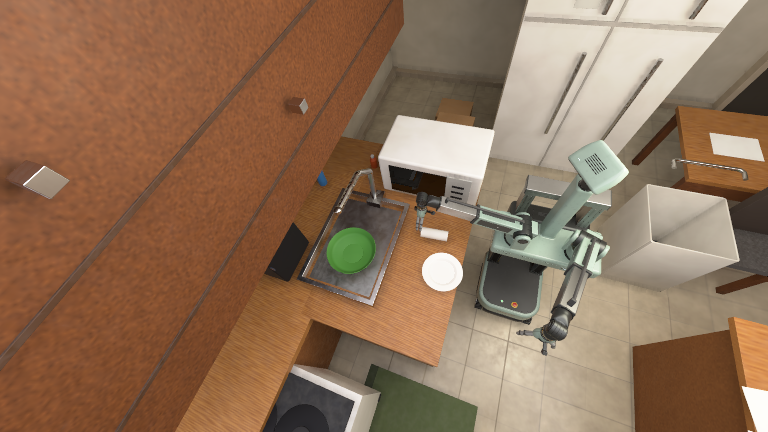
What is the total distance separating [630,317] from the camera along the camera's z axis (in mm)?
2469

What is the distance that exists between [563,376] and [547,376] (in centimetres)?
12.1

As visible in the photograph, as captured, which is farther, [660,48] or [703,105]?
[703,105]

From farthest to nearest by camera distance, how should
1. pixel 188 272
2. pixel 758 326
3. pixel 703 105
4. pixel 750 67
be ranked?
pixel 703 105
pixel 750 67
pixel 758 326
pixel 188 272

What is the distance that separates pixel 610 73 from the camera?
2.284 meters

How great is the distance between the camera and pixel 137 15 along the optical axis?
0.580 m

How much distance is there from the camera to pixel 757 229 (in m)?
2.201

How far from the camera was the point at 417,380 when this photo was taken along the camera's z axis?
2421mm

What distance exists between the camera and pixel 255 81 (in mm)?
899

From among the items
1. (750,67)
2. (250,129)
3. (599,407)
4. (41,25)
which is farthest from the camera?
(750,67)

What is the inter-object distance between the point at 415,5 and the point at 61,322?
4.284m

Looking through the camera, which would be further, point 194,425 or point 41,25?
point 194,425

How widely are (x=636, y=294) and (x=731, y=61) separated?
2.746 meters

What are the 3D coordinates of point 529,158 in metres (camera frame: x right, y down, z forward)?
(1.641, -0.648, 3.287)

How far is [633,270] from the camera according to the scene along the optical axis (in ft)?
7.855

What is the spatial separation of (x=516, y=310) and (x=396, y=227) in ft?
4.009

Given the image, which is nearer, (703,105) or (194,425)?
(194,425)

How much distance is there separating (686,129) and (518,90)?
4.674ft

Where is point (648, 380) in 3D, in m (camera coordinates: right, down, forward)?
(1.908, 1.187, 2.102)

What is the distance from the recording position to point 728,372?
1561mm

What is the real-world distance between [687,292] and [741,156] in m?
1.166

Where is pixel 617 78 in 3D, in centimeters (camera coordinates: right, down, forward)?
(184.0, -108.4, 229.7)

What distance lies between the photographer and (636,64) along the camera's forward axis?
217.4 cm
